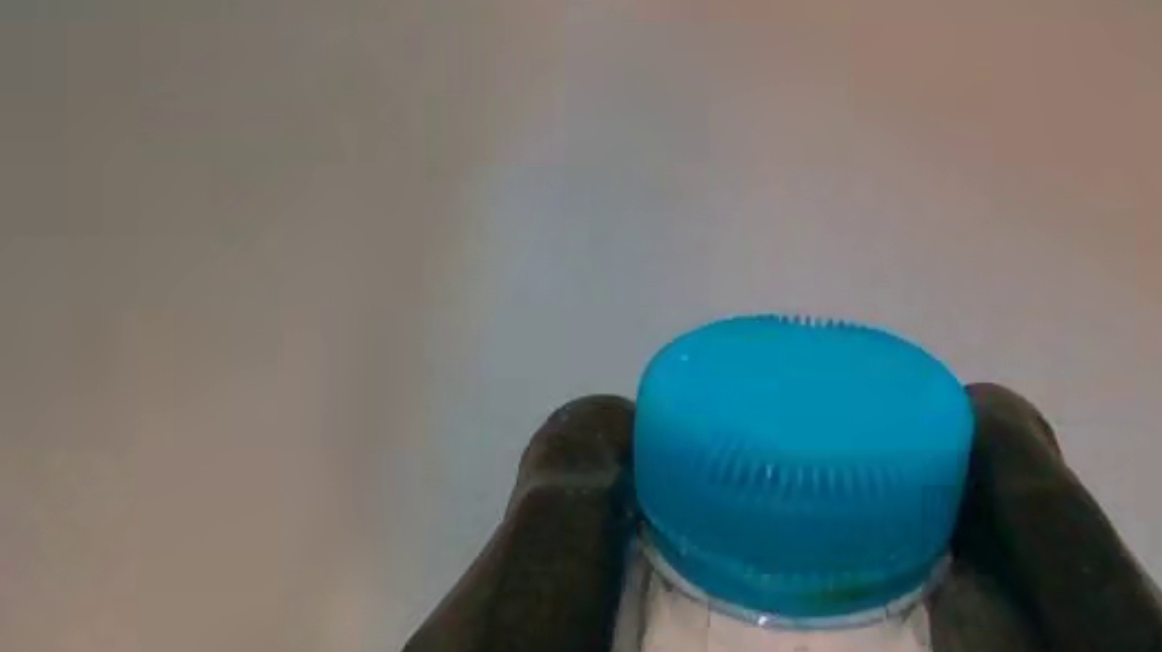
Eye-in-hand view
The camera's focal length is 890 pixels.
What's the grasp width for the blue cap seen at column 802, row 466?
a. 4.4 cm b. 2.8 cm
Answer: b
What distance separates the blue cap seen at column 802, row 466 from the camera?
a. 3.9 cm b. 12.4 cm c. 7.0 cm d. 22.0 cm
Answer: c
